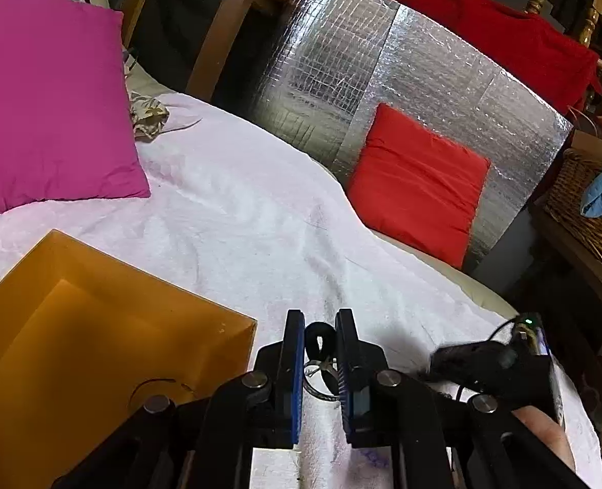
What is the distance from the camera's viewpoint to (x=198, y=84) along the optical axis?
767mm

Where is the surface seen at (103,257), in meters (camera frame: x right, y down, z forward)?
(-0.162, 0.012, 0.221)

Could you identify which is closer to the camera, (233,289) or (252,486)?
(252,486)

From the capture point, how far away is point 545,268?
96.4 cm

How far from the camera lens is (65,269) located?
0.23 meters

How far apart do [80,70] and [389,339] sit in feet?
1.91

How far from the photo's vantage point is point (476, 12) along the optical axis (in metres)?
0.67

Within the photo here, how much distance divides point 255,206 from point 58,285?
350 millimetres

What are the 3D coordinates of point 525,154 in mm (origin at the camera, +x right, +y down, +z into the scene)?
(743, -296, 817)

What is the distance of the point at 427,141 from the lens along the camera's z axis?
0.85 meters

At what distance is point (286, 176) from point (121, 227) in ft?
1.07

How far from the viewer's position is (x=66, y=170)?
31.7 centimetres

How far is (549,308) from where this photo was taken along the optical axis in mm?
887

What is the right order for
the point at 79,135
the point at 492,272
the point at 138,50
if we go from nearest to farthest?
the point at 79,135 → the point at 138,50 → the point at 492,272

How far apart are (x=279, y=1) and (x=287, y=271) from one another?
2.831 ft

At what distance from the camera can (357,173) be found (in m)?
0.82

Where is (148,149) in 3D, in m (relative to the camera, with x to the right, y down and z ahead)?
(-0.282, -0.171, 0.511)

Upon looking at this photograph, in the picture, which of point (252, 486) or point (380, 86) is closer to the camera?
point (252, 486)

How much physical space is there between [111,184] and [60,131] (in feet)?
0.37

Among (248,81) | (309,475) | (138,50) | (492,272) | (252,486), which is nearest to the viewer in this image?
(252,486)

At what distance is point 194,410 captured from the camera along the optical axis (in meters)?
0.07

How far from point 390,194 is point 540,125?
1.974ft
